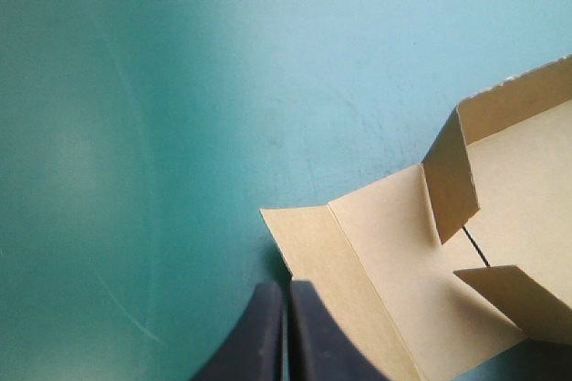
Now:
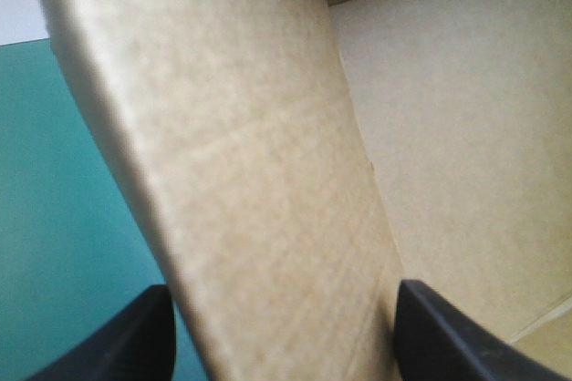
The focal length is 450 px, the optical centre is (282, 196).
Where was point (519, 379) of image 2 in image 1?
on the gripper
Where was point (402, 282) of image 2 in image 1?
on the gripper
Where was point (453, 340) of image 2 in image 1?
on the gripper
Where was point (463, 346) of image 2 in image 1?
on the gripper
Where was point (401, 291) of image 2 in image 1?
on the gripper
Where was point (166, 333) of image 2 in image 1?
on the gripper
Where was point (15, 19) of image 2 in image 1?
out of view
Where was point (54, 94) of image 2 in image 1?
out of view
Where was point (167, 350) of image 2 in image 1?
on the gripper
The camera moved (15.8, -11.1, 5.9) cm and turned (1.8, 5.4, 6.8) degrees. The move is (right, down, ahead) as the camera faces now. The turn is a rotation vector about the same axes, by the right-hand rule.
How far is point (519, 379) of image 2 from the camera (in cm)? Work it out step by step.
In image 1: it moves with the camera, so can't triangulate
Depth ~ 7.2 cm
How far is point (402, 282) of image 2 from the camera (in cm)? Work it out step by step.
In image 1: it moves with the camera, so can't triangulate
Depth ~ 11.4 cm
